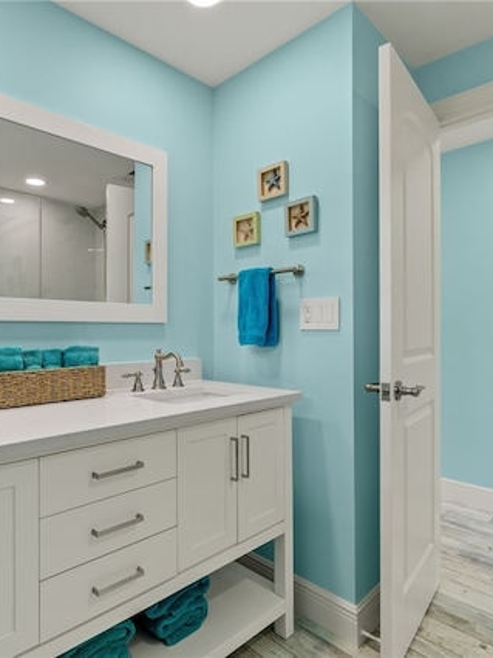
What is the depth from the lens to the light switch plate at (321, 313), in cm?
171.1
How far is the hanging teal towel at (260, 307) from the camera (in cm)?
185.5
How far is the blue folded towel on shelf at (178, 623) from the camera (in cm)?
138.2
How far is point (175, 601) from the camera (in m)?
1.393
